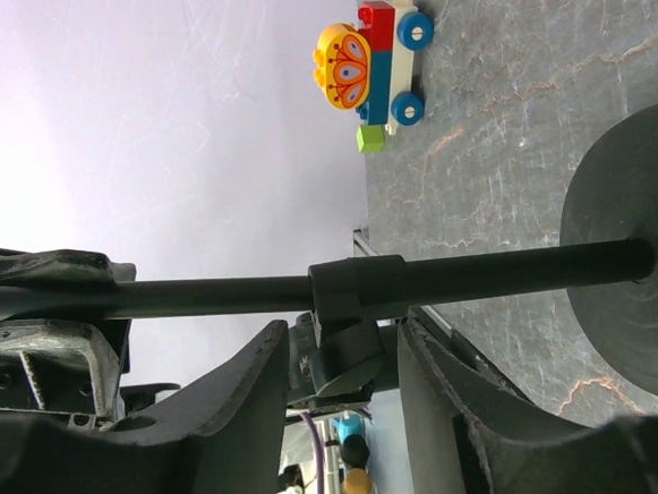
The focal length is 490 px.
- Advance the TCP 60 cm along its approach direction: would it remain short of the toy train located at column 366, row 53?
- Nope.
- Which side of the fingers is the toy train located at column 366, row 53 on, and how far over?
- Seen from the wrist camera, the toy train located at column 366, row 53 is offset from the fingertips by 1.6 cm right.
